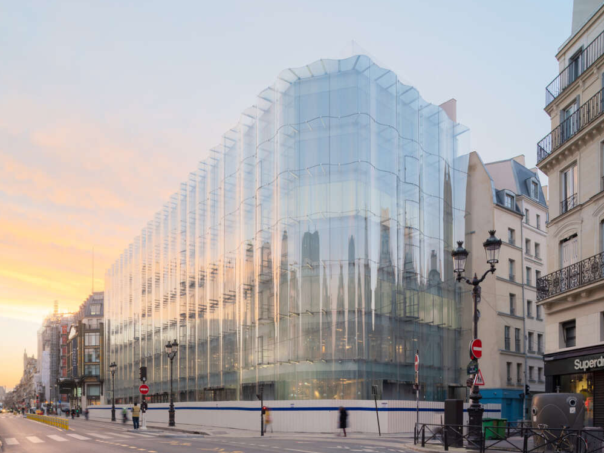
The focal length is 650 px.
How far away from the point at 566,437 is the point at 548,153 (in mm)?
18360

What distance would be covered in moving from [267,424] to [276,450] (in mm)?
18885

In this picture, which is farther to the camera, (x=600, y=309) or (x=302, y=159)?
(x=302, y=159)

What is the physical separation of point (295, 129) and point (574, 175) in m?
19.2

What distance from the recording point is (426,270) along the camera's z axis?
4784 centimetres

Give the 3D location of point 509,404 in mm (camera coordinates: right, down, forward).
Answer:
(16606, 14242, 52261)

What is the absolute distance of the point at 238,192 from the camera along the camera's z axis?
176 ft

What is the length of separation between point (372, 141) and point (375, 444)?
21.4 m

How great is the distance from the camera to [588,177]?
2982cm

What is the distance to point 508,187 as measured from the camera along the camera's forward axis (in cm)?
5834

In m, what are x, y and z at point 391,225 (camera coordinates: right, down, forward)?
(6.02, -0.04, 43.99)

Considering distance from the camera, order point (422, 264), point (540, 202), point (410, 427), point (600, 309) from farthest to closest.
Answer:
point (540, 202)
point (422, 264)
point (410, 427)
point (600, 309)

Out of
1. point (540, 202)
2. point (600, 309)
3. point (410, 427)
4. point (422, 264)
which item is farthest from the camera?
point (540, 202)

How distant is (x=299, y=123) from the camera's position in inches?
1750

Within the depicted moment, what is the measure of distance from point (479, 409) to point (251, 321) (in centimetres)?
2847

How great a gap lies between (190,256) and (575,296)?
41.0 m

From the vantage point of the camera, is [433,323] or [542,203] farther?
[542,203]

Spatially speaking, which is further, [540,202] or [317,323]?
[540,202]

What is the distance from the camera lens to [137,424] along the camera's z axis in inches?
1820

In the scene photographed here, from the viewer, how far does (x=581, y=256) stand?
97.5ft

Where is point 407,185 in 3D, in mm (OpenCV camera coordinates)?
(7449, -2912, 46327)

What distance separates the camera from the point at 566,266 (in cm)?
3100

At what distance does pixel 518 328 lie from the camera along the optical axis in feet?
180
